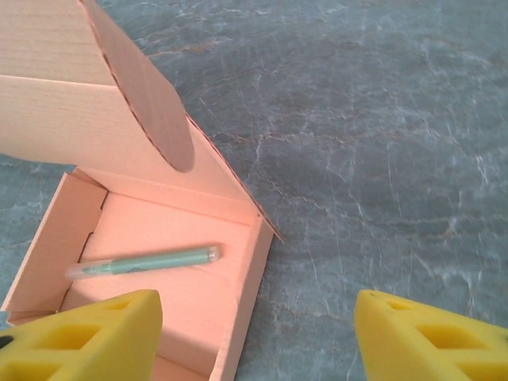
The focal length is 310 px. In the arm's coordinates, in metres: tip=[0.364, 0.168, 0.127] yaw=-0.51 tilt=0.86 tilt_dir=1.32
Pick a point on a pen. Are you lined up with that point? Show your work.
Pen: pixel (143, 262)
Where the gripper would land if lowered vertically: (307, 306)
Error right in the image ≈ -0.114 m
Error up in the image ≈ 0.029 m
Image right, in the arm's axes = (cos(yaw), sin(yaw)) = (cos(-0.51), sin(-0.51)) = (0.873, -0.488)
Image up, in the arm's axes = (-sin(yaw), cos(yaw)) = (0.488, 0.873)
Move = error right × image right + error up × image up = -0.114 × (0.873, -0.488) + 0.029 × (0.488, 0.873) = (-0.085, 0.081) m
Target = tip + move = (0.364, 0.168) + (-0.085, 0.081) = (0.279, 0.249) m
Distance to move = √((-0.085)² + 0.081²) = 0.117 m
Lined up (within 0.02 m)? 0.117 ≥ 0.02, so no
